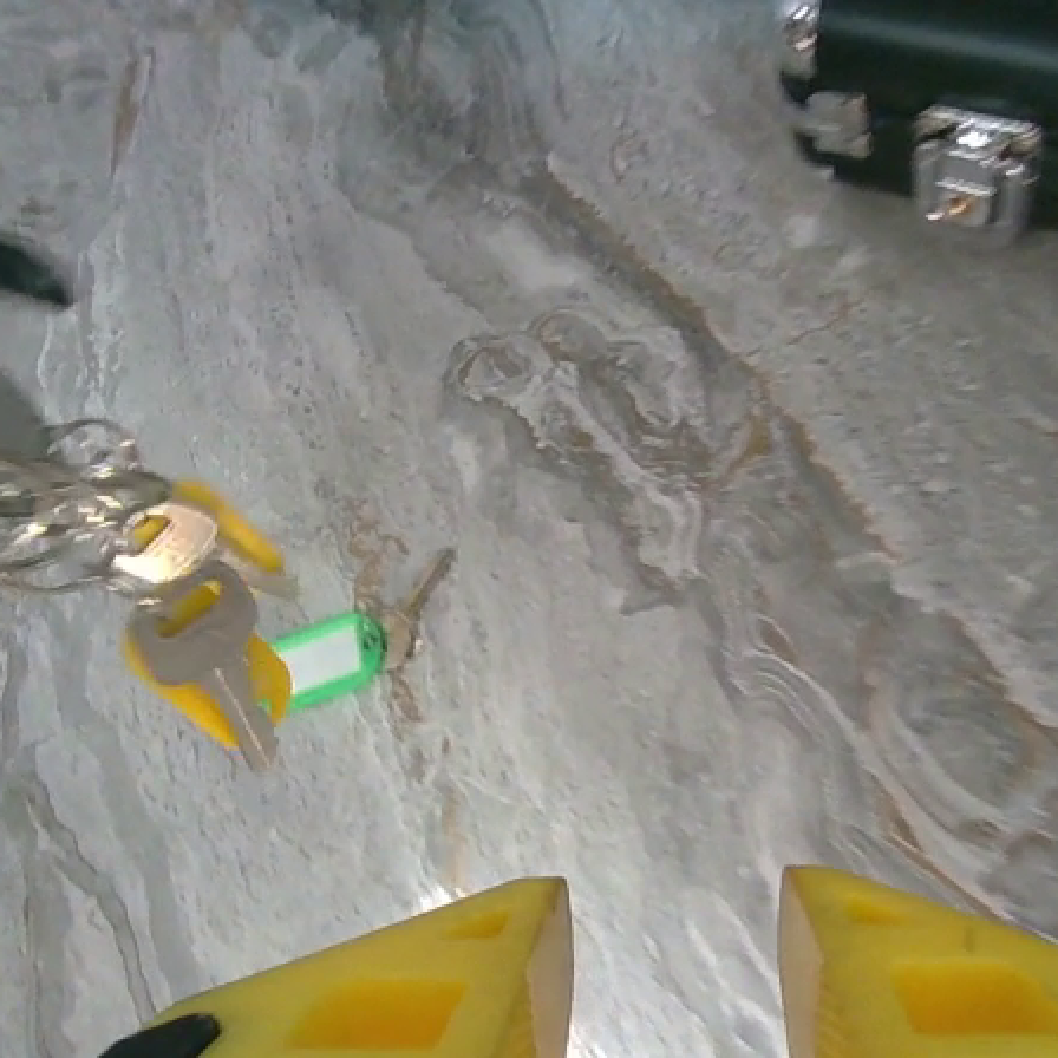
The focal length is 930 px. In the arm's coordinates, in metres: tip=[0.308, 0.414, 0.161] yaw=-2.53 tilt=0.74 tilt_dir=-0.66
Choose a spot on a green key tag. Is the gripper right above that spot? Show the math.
Green key tag: pixel (336, 655)
Spot straight below the gripper: (831, 855)
Gap right in the picture ≈ -0.138 m
Gap up in the picture ≈ 0.056 m
Picture right, in the arm's axes = (cos(yaw), sin(yaw)) = (cos(-2.53), sin(-2.53)) = (-0.819, -0.574)
Picture up, in the arm's axes = (-sin(yaw), cos(yaw)) = (0.574, -0.819)
Move = gap right · picture right + gap up · picture up = -0.138 · (-0.819, -0.574) + 0.056 · (0.574, -0.819) = (0.145, 0.033) m
Target = tip + move = (0.308, 0.414) + (0.145, 0.033) = (0.453, 0.447) m
Length of the move = √(0.145² + 0.033²) = 0.149 m
Lined up (within 0.02 m)? 0.149 ≥ 0.02, so no
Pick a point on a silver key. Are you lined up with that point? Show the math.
Silver key: pixel (220, 643)
Spot straight below the gripper: (831, 855)
Gap right in the picture ≈ -0.126 m
Gap up in the picture ≈ 0.049 m
Picture right, in the arm's axes = (cos(yaw), sin(yaw)) = (cos(-2.53), sin(-2.53)) = (-0.819, -0.574)
Picture up, in the arm's axes = (-sin(yaw), cos(yaw)) = (0.574, -0.819)
Move = gap right · picture right + gap up · picture up = -0.126 · (-0.819, -0.574) + 0.049 · (0.574, -0.819) = (0.131, 0.032) m
Target = tip + move = (0.308, 0.414) + (0.131, 0.032) = (0.439, 0.446) m
Length of the move = √(0.131² + 0.032²) = 0.135 m
Lined up (within 0.02 m)? 0.135 ≥ 0.02, so no
